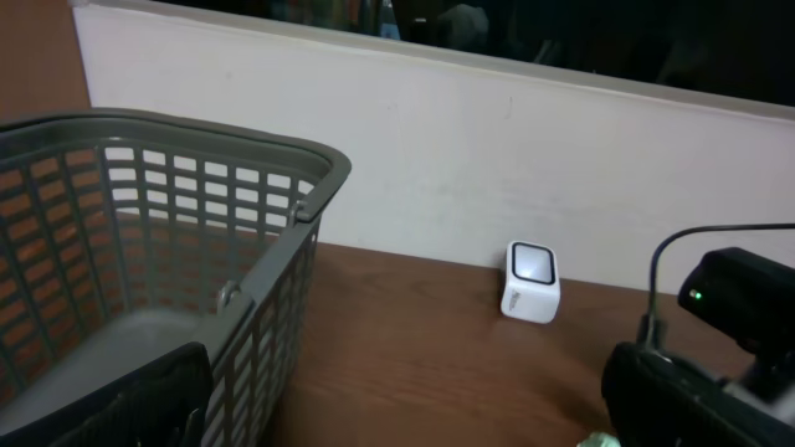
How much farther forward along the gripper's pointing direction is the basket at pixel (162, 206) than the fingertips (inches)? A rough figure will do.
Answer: Roughly 13 inches
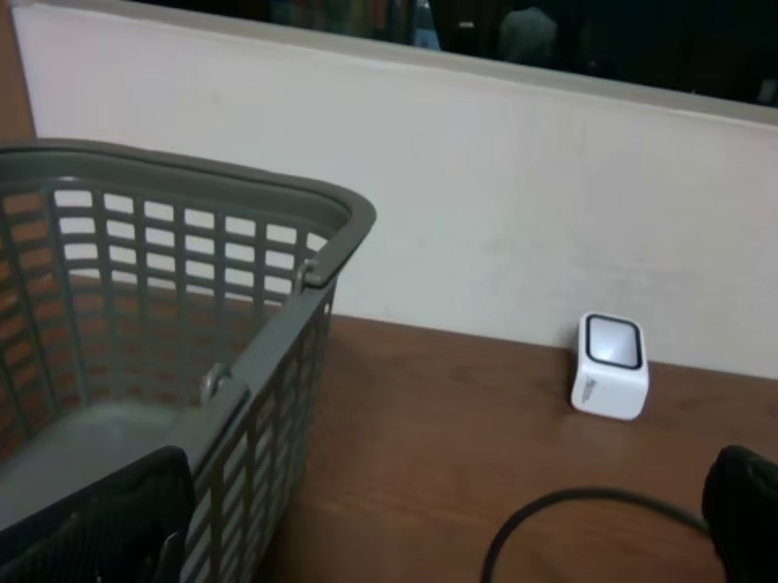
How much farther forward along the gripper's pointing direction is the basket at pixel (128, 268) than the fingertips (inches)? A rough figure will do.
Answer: Roughly 13 inches
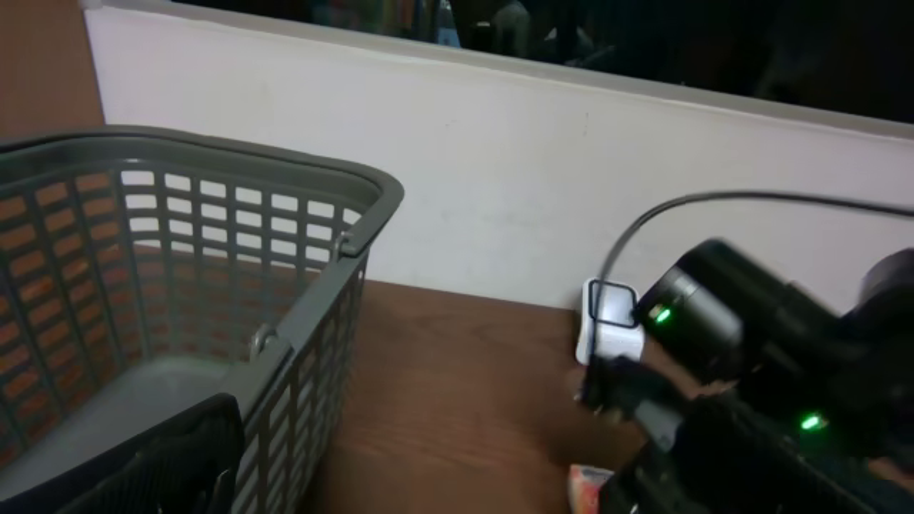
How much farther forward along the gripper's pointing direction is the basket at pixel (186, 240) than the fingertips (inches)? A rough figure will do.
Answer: Roughly 13 inches
